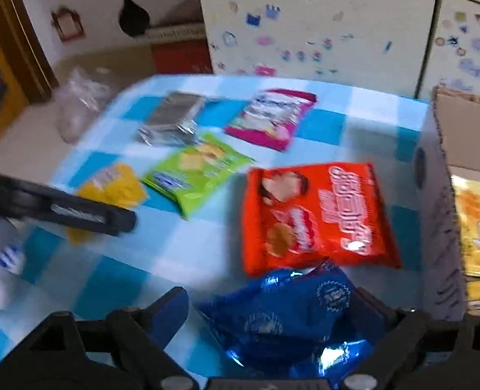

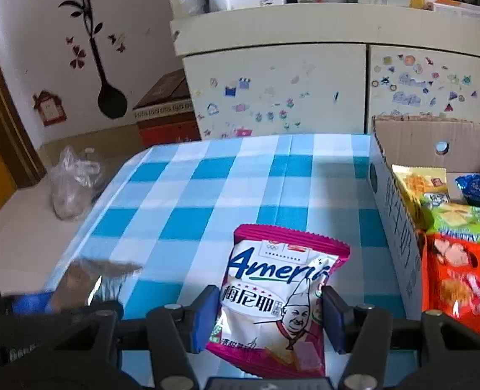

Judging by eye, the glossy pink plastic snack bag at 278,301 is 13.1 centimeters from the camera.
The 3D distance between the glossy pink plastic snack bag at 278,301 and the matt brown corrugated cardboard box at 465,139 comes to 32.9 centimeters.
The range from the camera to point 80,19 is 83.7 centimeters.
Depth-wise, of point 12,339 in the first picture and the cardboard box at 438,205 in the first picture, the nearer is the cardboard box at 438,205 in the first picture.
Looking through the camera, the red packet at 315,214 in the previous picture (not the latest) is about 20.2 centimeters away.
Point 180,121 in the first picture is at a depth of 29.4 centimeters.
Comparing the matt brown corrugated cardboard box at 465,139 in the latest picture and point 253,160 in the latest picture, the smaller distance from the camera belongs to the matt brown corrugated cardboard box at 465,139 in the latest picture.
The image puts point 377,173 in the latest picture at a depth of 30.7 centimeters.
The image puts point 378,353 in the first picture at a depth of 6.1 centimeters.
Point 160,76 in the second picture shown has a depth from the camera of 94.8 centimeters.
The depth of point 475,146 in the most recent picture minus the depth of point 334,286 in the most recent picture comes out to 5.3 centimeters.
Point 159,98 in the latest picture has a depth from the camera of 67.7 centimeters.
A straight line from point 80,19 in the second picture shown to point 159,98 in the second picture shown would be 55.2 centimeters long.
